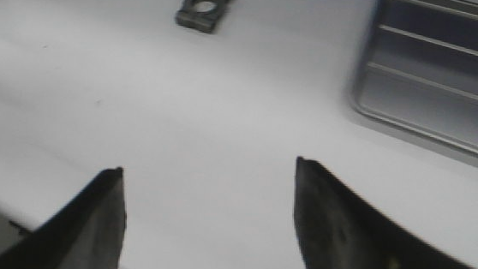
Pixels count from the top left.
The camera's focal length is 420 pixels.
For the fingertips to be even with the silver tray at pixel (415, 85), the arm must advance 8.5 inches.
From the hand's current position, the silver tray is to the right.
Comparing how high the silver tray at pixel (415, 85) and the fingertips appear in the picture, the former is higher.
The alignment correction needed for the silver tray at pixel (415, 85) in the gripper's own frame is 6.7 inches to the right and 2.0 inches down.
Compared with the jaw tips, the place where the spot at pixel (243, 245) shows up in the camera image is lower.
